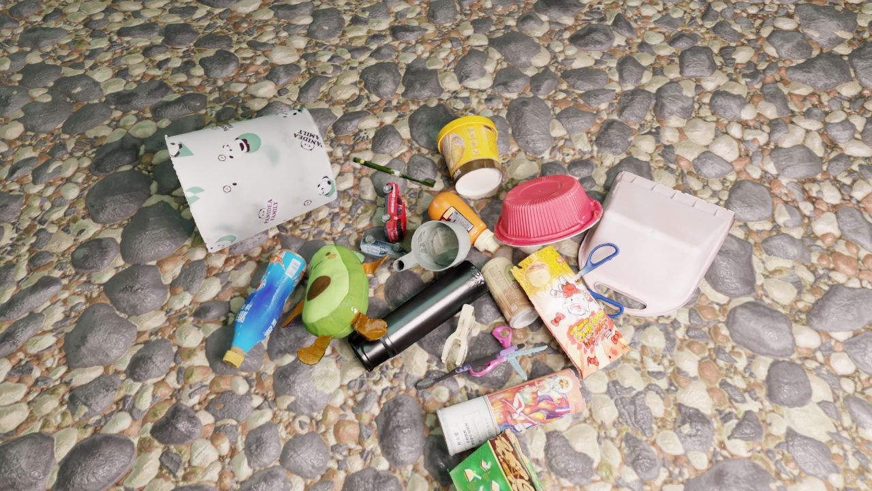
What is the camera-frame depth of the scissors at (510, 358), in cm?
100.1
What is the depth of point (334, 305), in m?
1.006
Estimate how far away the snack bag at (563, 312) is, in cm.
99.7
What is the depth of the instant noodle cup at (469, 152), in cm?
119.9
